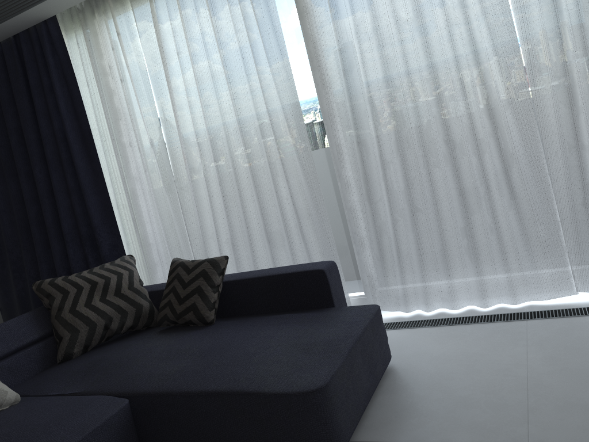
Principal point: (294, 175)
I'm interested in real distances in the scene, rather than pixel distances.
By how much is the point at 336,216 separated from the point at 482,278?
97 centimetres

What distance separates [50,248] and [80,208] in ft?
1.81

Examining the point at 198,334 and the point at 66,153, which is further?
the point at 66,153

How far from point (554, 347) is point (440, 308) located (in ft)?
2.77

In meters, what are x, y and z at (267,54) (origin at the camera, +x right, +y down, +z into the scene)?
(-0.17, -0.78, 3.25)

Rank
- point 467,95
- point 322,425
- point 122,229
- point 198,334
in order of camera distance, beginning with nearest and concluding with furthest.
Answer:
point 322,425 → point 198,334 → point 467,95 → point 122,229

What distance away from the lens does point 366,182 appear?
3017mm

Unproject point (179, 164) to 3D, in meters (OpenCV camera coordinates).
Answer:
(-0.84, -0.08, 3.68)

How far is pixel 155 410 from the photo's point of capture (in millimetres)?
2051

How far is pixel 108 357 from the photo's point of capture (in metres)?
2.52

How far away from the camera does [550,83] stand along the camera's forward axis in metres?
2.63

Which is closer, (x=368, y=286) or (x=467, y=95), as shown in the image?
(x=467, y=95)

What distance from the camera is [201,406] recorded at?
1948mm

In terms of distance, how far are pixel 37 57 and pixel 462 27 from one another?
3191 mm

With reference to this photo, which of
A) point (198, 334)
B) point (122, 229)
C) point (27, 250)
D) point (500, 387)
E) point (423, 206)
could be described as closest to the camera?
point (500, 387)

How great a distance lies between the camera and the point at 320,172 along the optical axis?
3351mm

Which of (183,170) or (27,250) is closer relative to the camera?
(183,170)

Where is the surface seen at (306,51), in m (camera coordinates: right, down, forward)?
(0.08, -0.79, 3.25)

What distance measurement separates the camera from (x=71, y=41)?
3939mm

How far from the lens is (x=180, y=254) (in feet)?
12.5

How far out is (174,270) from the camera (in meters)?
2.94

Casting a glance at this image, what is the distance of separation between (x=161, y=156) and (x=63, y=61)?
1099mm

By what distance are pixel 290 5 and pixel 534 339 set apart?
7.78ft
